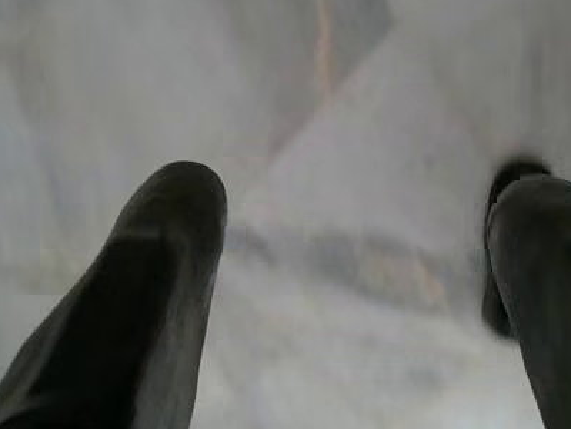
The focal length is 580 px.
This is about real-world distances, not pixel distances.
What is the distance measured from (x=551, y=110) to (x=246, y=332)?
427 mm

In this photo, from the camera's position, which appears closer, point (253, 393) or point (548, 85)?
point (548, 85)

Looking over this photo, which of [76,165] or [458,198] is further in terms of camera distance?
[76,165]

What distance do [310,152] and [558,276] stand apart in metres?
0.583

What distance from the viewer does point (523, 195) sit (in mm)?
94

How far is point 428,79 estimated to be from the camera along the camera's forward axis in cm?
61.6

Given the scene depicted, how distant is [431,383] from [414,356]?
0.037 m

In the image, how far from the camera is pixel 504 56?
0.598 meters

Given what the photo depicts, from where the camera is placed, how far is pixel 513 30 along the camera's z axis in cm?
59.2

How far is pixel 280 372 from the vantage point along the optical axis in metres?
0.701

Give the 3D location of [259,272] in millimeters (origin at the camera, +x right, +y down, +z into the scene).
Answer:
(-30, 66, 686)

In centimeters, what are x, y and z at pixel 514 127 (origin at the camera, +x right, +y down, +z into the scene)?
(24.7, -9.3, 60.6)

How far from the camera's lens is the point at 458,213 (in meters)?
0.630

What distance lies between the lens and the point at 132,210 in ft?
0.288

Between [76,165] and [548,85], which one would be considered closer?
[548,85]

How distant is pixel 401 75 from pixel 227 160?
0.723 ft

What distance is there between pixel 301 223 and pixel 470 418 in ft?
0.966

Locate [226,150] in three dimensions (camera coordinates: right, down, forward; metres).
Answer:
(-0.068, -0.075, 0.673)

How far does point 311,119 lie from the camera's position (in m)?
0.648

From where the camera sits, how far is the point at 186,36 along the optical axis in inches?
26.20

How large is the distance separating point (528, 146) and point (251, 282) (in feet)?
1.139
